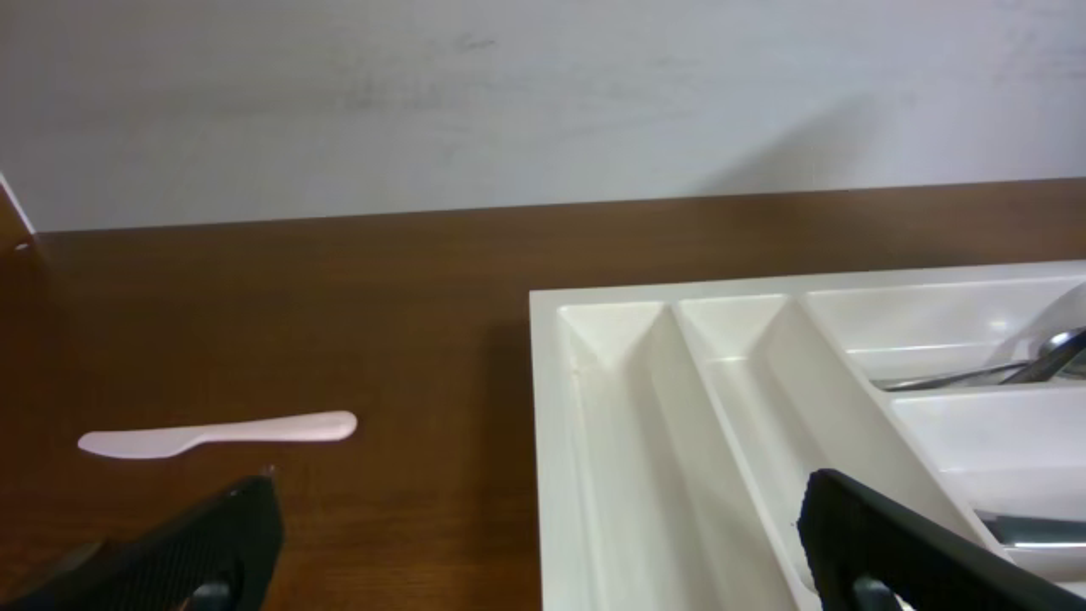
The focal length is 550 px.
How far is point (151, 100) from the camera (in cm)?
54.5
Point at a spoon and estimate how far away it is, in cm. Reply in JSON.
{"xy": [981, 372], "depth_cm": 35.9}
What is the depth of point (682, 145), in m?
0.591
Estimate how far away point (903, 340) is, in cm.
38.4
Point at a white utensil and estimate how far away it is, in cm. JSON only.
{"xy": [330, 425], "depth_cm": 34.1}
